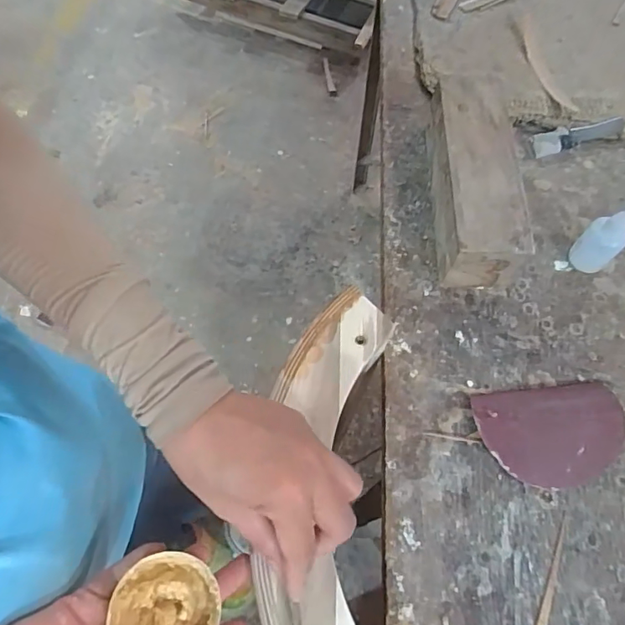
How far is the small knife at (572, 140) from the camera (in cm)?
53.4
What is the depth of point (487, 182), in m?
0.441
